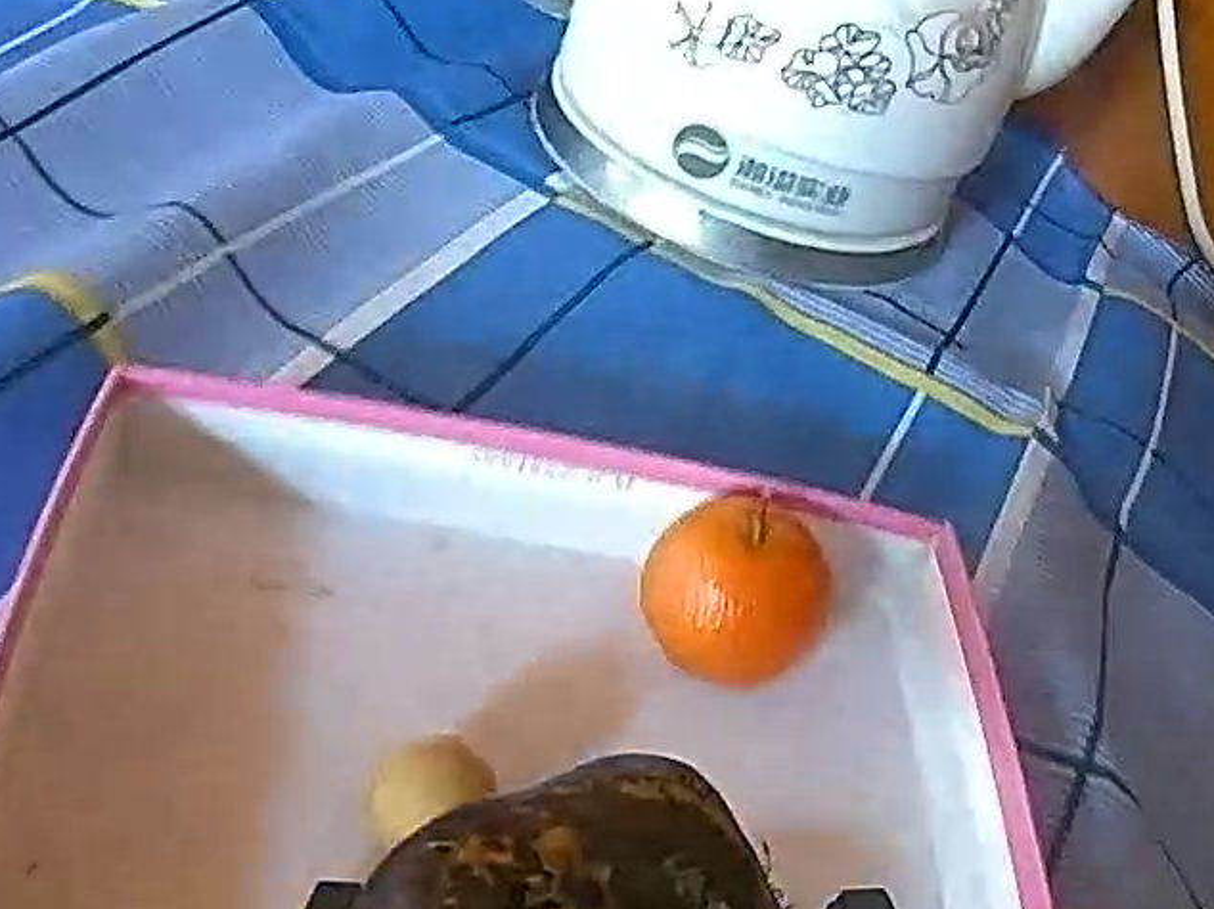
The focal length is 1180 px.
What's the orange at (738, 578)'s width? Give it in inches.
1.5

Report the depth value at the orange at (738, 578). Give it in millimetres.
230

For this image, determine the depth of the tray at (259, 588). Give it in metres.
0.232

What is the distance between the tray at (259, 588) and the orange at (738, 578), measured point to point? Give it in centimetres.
9.6

